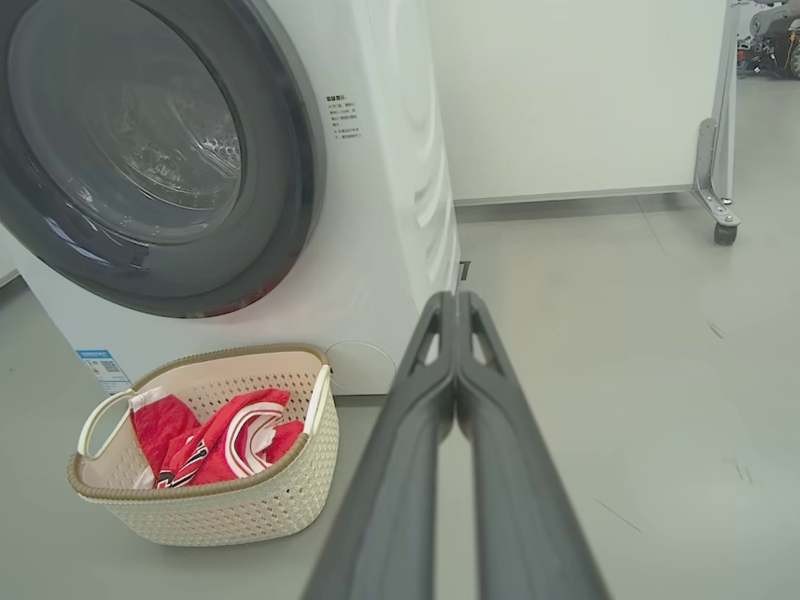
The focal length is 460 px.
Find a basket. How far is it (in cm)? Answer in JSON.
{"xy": [260, 508], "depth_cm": 50.6}
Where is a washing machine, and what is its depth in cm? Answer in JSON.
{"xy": [177, 71], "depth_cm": 50.5}
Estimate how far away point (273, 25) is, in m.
0.427
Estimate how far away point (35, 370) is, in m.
0.990
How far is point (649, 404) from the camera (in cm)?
61.1
